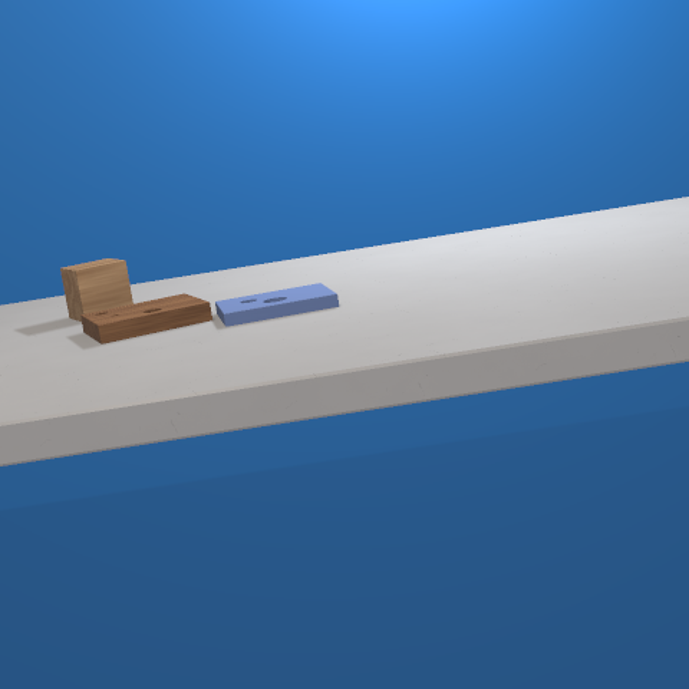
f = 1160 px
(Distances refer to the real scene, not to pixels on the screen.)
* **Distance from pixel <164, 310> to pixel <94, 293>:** 14 centimeters
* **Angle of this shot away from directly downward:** 78°
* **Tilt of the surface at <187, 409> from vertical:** 0°
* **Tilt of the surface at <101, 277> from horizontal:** 90°
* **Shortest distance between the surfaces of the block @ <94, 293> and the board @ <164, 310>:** 5 centimeters
